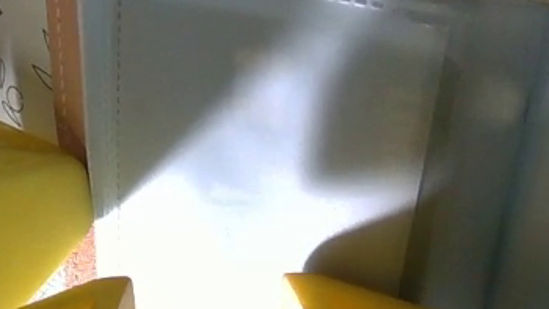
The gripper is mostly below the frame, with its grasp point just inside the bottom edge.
fingertips—the card holder at pixel (471, 157) distance? Reply in plain English.
Straight-line range from the fingertips to the card holder at pixel (471, 157): 4.4 cm.
